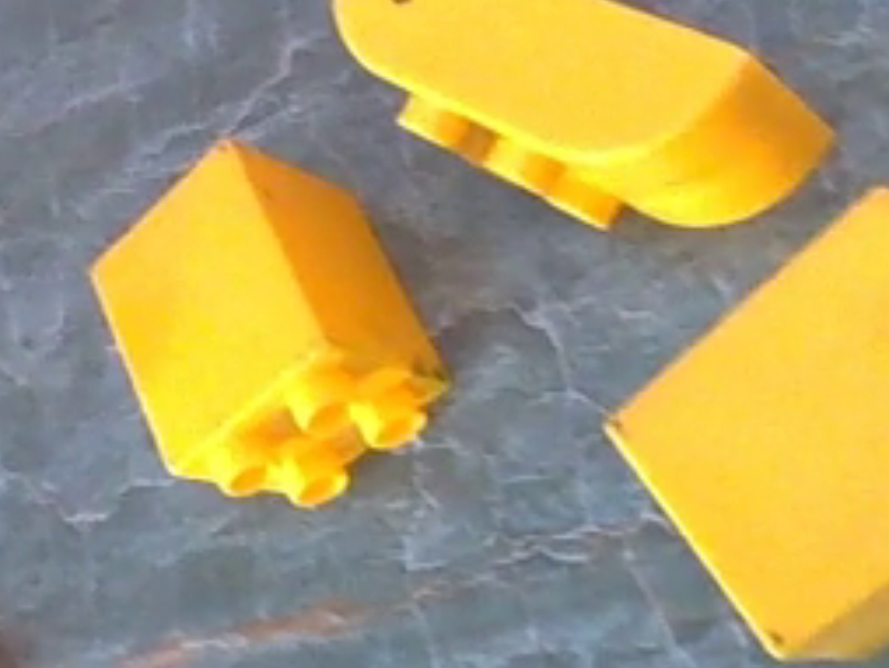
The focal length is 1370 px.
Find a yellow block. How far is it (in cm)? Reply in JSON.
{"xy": [589, 103], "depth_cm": 15.9}
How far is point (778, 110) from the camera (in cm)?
15.9
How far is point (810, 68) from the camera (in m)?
0.176
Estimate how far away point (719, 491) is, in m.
0.143
